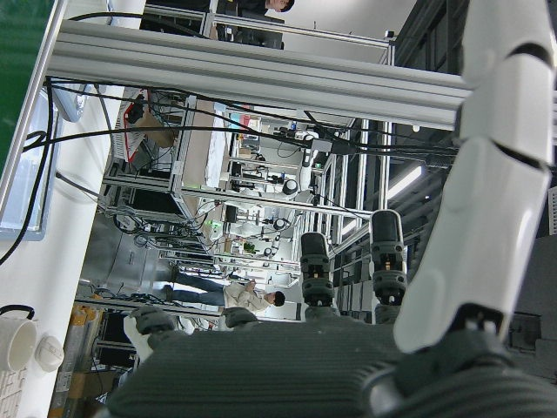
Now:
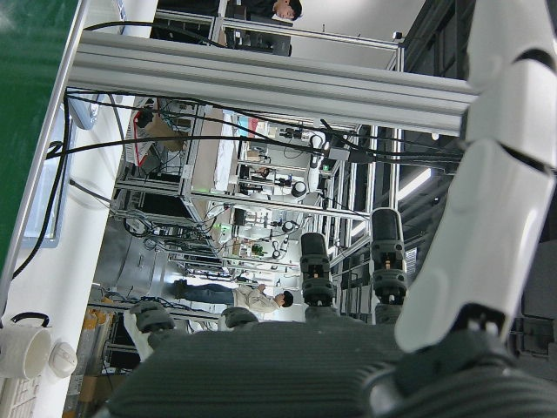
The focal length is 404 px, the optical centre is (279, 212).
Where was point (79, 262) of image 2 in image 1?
[66, 256]
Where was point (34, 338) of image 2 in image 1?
[19, 330]
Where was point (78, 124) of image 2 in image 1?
[64, 117]
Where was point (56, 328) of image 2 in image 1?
[42, 322]
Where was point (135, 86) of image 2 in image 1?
[120, 76]
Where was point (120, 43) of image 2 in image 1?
[106, 34]
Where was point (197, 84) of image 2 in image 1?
[180, 75]
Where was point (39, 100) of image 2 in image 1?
[18, 85]
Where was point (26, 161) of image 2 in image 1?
[4, 145]
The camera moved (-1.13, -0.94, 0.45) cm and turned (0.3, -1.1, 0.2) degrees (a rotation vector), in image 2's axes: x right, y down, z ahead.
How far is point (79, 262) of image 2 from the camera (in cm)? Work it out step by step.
Match in image 1: (66, 256)
Lens distortion: small
Corrected for the turn = (66, 256) rotated by (-0.3, 1.1, -0.2) degrees = (76, 258)
Shift in y = 258 - 262 = -4 px, too small to triangulate
Estimated depth ~ 101.9 cm
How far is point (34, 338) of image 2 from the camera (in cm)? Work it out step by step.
Match in image 1: (19, 330)
Lens distortion: small
Corrected for the turn = (19, 330) rotated by (-0.3, 1.1, -0.2) degrees = (30, 332)
Shift in y = 332 - 338 = -6 px, too small to triangulate
Estimated depth ~ 71.1 cm
